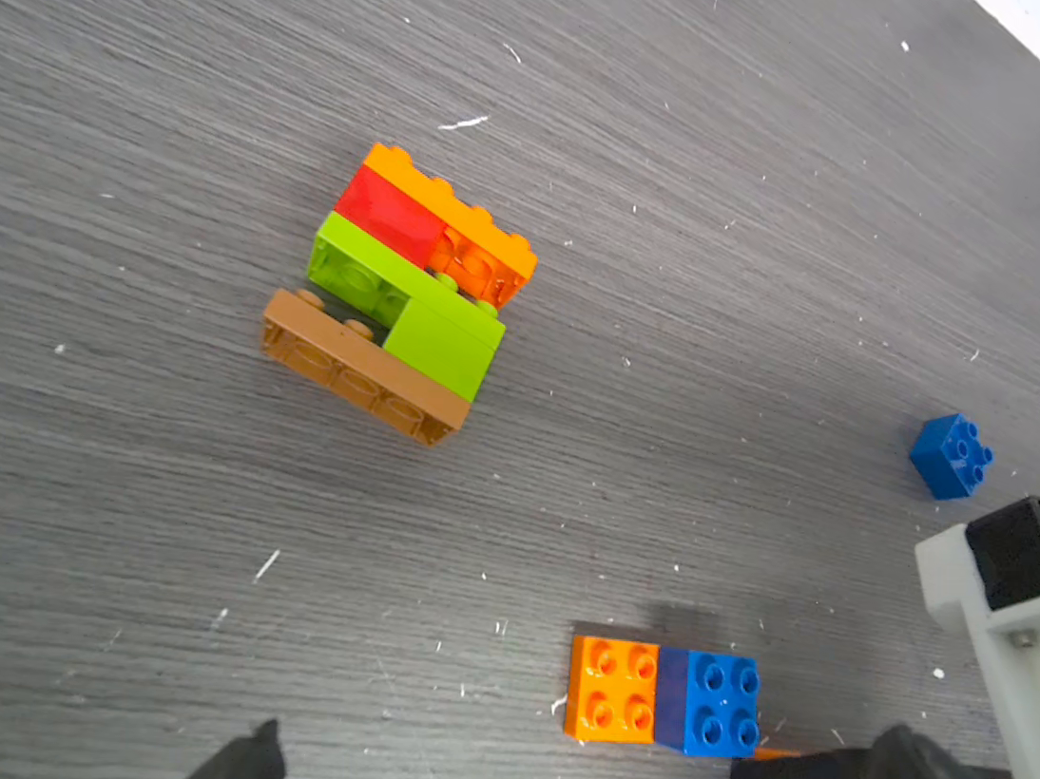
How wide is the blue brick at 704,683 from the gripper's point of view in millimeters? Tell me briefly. About 37 mm across.
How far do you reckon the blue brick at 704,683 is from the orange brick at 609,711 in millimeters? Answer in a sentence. It's about 34 mm.
